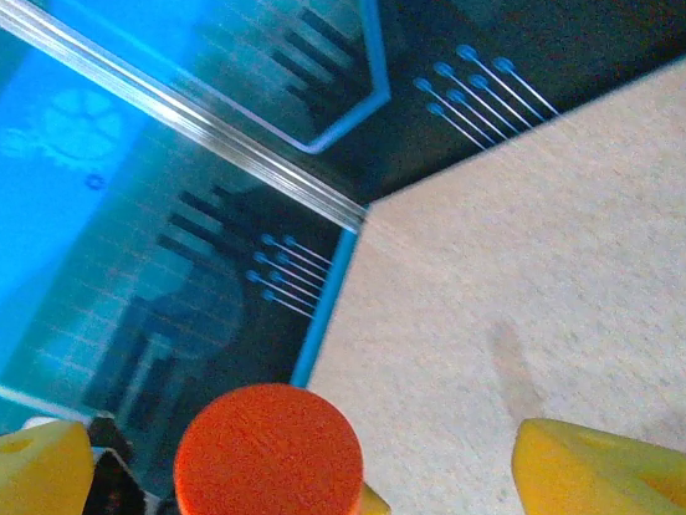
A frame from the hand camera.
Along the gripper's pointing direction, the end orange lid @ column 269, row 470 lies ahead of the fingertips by 2 cm.
